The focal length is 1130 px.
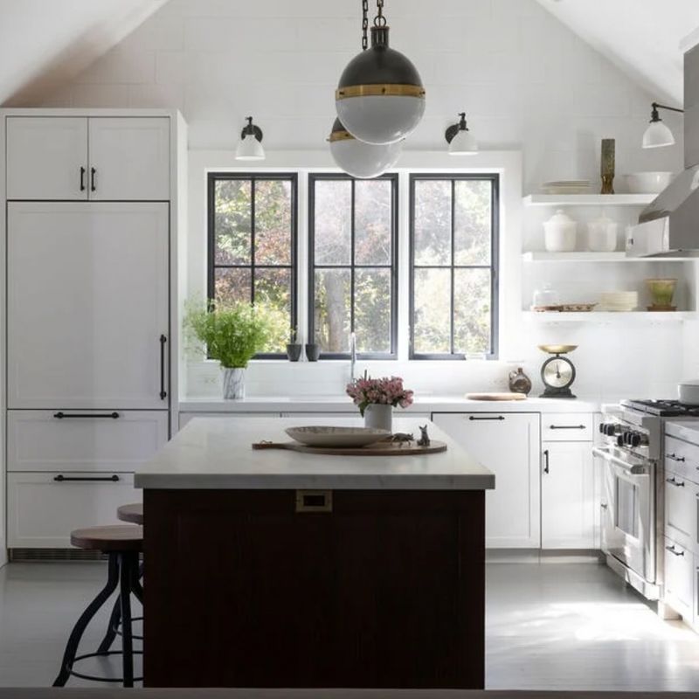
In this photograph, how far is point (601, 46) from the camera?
21.9 ft

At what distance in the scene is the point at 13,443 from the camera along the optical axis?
6340 mm

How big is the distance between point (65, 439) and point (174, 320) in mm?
918

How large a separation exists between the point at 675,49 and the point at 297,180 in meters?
2.34

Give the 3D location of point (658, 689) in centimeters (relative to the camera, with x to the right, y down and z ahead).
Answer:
(114, 126, 416)

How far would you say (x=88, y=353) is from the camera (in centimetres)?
632

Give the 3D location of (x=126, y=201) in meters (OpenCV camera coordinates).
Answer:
(-1.25, -0.83, 6.31)

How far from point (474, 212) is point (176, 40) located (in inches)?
82.2

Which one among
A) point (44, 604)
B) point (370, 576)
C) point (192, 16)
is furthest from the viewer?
point (192, 16)

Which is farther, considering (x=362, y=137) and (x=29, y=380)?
(x=29, y=380)

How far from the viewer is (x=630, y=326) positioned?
6875 mm

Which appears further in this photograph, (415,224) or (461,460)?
(415,224)

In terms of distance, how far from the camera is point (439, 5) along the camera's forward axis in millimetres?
6789

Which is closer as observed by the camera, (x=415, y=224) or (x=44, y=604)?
(x=44, y=604)

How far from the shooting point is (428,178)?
6.96 metres

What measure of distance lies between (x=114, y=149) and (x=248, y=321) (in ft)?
4.01

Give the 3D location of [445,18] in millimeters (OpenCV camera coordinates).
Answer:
(577, -1994, 6793)

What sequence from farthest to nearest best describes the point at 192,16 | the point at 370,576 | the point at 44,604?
the point at 192,16
the point at 44,604
the point at 370,576

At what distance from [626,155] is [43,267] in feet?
11.5

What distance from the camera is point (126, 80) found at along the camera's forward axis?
6766 millimetres

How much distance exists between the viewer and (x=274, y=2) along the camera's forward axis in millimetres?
6766

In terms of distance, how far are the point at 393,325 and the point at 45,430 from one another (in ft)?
7.10

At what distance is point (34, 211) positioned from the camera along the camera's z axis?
6.30 meters
